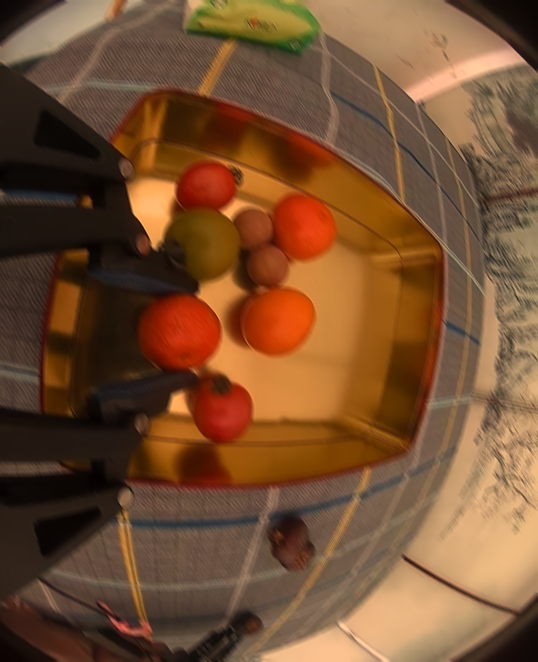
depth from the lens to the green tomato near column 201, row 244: 0.103 meters
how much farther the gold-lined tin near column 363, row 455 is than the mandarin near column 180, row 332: 0.057 meters
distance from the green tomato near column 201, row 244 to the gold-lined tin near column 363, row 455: 0.168 meters
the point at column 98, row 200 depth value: 0.061 meters
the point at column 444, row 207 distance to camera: 0.262 meters
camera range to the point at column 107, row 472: 0.061 meters
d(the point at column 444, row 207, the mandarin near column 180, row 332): 0.389 meters
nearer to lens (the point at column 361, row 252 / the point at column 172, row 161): The point at column 172, row 161
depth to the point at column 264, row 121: 0.093 meters
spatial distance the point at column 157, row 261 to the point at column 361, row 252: 0.159 meters
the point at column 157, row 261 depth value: 0.084 meters
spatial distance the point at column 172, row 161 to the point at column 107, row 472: 0.158 meters
